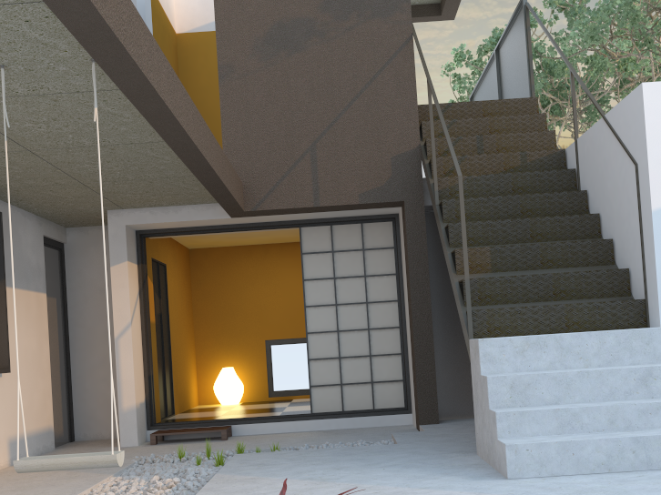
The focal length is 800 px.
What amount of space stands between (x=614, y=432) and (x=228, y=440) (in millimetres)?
3912

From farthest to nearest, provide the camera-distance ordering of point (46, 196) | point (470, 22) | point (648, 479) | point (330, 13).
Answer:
1. point (470, 22)
2. point (330, 13)
3. point (46, 196)
4. point (648, 479)

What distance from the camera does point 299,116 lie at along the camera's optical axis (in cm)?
727

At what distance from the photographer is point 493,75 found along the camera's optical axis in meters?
9.57

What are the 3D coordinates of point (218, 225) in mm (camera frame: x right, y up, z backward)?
(-1088, 210, -7840)

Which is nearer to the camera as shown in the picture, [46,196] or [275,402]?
[46,196]

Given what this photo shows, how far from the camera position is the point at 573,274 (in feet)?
17.6

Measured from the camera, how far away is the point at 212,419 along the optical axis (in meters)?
7.77

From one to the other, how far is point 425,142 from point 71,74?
12.3ft

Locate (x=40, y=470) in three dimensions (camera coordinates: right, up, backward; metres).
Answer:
(-1.30, -1.00, -3.53)

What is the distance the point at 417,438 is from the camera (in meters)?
6.02

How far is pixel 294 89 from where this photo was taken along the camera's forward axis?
730cm

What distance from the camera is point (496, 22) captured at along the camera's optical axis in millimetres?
19693

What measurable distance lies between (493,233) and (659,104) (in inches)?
56.2

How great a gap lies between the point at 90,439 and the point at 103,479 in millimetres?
2916

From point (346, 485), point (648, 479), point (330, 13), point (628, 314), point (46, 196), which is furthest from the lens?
point (330, 13)

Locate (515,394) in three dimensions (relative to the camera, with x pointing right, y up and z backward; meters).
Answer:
(1.05, -0.83, -4.49)

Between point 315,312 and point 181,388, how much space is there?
8.13 ft

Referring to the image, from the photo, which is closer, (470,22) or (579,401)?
(579,401)

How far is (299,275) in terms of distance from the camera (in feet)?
34.7

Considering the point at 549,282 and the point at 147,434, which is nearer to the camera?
the point at 549,282

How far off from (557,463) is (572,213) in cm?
260

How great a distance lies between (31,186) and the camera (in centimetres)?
632
